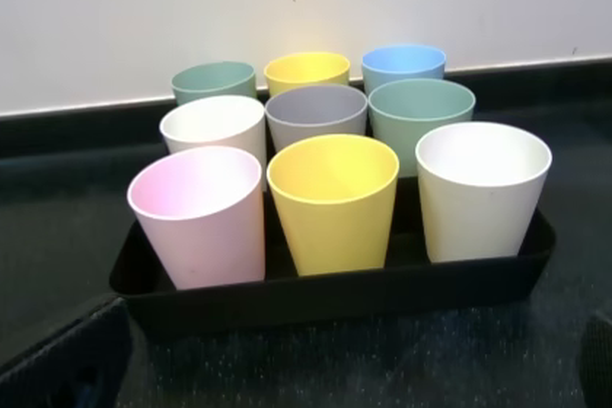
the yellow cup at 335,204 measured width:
2.5 inches
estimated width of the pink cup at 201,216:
2.6 inches
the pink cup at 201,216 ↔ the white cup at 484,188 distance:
5.7 inches
